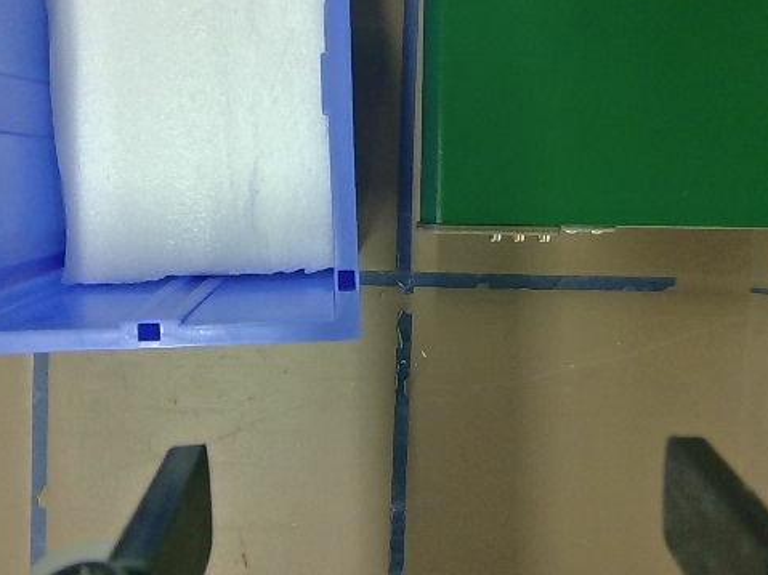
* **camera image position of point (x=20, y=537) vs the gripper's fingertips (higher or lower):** lower
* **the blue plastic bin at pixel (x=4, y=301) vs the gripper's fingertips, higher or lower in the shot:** higher
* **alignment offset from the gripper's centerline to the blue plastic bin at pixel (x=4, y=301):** 21 centimeters left, 3 centimeters down
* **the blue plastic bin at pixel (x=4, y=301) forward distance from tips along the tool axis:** 23 centimeters
